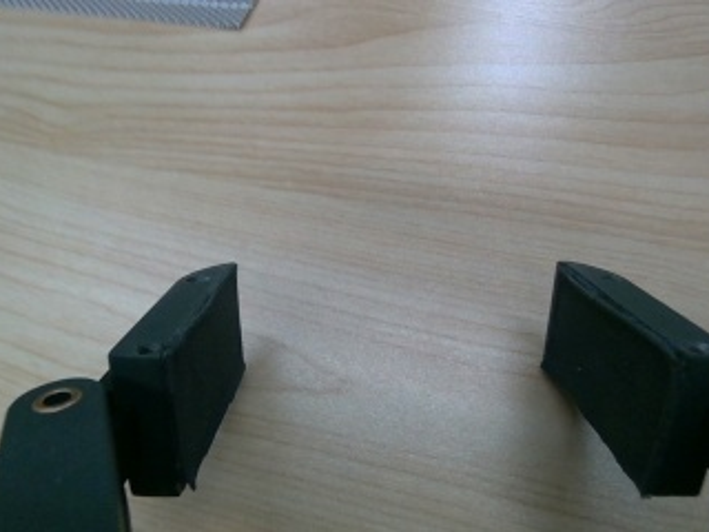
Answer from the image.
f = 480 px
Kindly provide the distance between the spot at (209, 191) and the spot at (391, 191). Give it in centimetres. Approx. 5.0 centimetres
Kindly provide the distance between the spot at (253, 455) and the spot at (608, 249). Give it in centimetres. Approx. 9.6 centimetres
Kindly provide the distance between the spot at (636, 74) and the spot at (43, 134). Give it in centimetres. Approx. 18.5 centimetres
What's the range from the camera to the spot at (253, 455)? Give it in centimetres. Approx. 9.9 centimetres
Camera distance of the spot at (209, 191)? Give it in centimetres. Approx. 13.3 centimetres
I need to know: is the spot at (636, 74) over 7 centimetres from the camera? Yep
